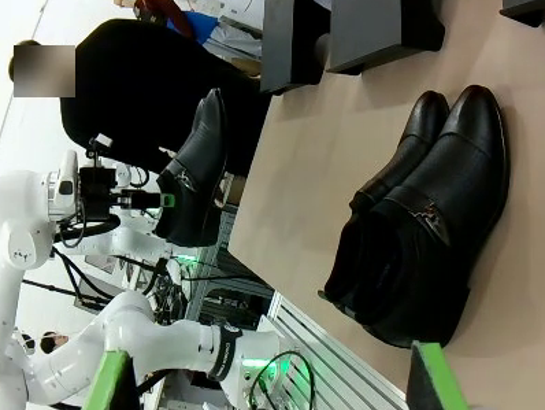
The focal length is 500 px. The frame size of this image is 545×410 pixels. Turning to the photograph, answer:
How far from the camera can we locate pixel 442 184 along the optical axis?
444 mm

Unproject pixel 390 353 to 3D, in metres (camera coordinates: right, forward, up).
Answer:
(0.136, 0.536, -0.167)

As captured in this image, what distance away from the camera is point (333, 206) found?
2.570 ft

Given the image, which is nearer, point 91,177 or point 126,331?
point 91,177

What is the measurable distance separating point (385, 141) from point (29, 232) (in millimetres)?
587

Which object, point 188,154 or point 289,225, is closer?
point 188,154

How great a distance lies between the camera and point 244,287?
223.2 cm

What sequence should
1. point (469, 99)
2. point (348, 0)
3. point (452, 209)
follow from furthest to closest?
point (348, 0)
point (469, 99)
point (452, 209)

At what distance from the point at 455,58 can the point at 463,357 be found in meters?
0.360

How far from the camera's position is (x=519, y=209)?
1.381 ft

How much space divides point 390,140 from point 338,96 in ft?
0.766

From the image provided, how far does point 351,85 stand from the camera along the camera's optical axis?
846mm

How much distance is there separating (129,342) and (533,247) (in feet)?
2.661

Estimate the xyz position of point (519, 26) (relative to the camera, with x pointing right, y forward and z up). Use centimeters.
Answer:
(26.9, 47.0, 19.5)

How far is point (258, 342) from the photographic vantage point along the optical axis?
3.599 ft

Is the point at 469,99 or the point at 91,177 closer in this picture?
the point at 469,99

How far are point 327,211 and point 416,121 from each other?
0.288 metres

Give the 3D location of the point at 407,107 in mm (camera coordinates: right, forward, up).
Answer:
(184, 653, 133)

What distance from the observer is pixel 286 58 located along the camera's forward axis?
0.991 meters

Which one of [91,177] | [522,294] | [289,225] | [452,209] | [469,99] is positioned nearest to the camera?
[522,294]

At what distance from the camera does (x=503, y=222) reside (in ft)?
1.430

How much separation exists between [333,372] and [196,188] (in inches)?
16.68

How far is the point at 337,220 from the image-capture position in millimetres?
758
